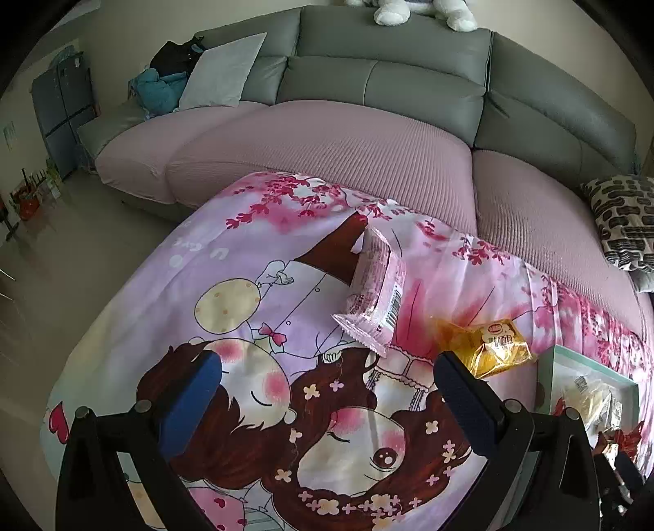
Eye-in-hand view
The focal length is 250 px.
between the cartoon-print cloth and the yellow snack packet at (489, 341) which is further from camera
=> cartoon-print cloth
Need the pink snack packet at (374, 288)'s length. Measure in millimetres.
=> 85
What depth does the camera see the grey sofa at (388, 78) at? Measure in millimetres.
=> 618
